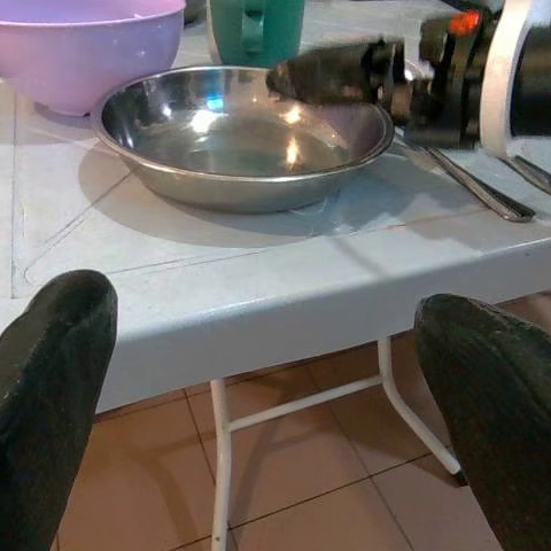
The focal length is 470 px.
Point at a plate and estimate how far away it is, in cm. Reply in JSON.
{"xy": [231, 137], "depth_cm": 29.2}
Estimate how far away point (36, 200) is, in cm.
23.7
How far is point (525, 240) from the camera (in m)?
0.222
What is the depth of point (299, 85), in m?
0.259
